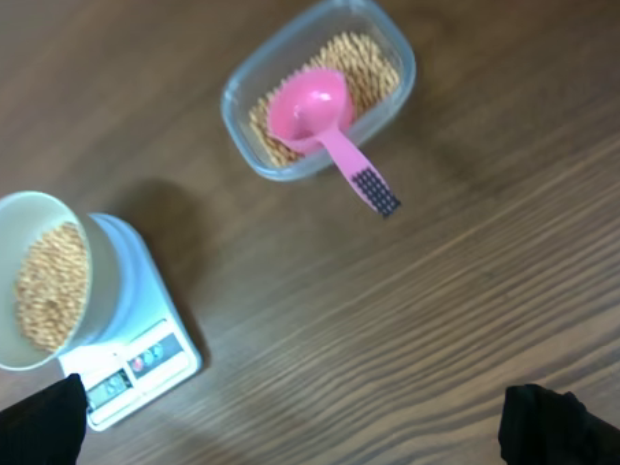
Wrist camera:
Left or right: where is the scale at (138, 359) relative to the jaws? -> It's left for the scale at (138, 359).
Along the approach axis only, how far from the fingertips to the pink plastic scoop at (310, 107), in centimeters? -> It's 33.6 centimeters.
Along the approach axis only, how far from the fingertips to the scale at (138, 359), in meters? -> 0.292 meters in the pointing direction.
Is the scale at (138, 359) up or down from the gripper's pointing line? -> Move down.
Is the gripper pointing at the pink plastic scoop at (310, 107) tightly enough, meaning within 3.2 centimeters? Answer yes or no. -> Yes
